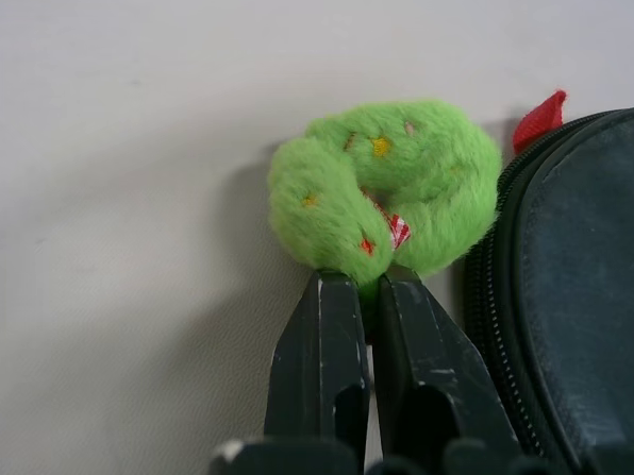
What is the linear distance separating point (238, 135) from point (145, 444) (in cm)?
8.7

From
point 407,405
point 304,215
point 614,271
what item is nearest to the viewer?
point 407,405

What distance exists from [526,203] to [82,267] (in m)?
0.12

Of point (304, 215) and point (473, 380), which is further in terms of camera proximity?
point (304, 215)

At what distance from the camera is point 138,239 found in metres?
0.11

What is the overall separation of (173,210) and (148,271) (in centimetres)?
1.9

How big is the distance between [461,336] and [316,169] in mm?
47

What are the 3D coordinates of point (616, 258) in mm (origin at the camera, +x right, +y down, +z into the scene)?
(89, 6, 122)

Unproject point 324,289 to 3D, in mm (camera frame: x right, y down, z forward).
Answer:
(1, 10, 78)

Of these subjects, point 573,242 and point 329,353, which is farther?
point 573,242

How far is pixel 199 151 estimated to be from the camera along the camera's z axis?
12.5 cm

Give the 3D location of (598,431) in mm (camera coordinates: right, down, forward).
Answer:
(66, 46, 95)

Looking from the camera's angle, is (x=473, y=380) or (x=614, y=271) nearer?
(x=473, y=380)

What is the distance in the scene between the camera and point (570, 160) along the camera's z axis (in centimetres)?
13.2

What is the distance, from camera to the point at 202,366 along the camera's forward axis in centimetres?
9.8

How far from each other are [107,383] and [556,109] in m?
0.17

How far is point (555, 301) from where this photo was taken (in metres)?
0.11

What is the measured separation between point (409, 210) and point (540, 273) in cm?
4.5

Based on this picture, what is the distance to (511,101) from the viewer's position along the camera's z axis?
16.3 centimetres

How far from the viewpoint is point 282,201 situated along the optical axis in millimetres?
93

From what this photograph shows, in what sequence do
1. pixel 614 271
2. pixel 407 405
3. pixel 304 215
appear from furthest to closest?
1. pixel 614 271
2. pixel 304 215
3. pixel 407 405

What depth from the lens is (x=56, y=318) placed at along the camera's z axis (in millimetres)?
98

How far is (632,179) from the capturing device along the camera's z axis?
13.5 cm
